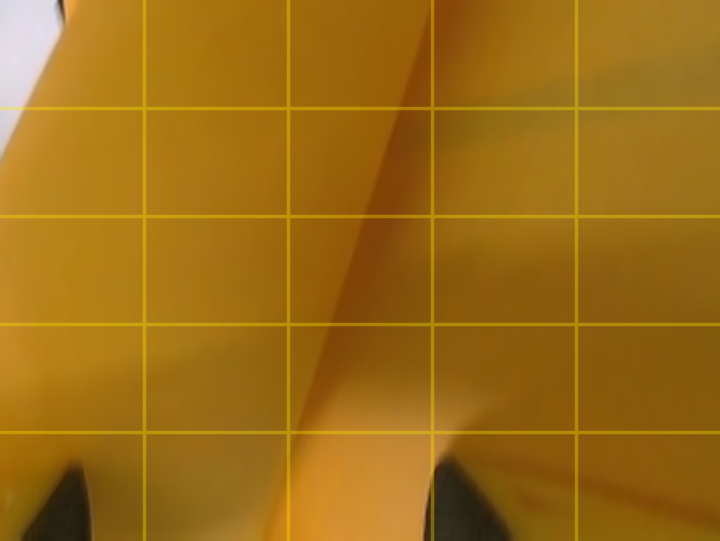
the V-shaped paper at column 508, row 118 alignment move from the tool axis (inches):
0.9 right; 1.8 up
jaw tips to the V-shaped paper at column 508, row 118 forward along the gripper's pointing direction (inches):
0.2
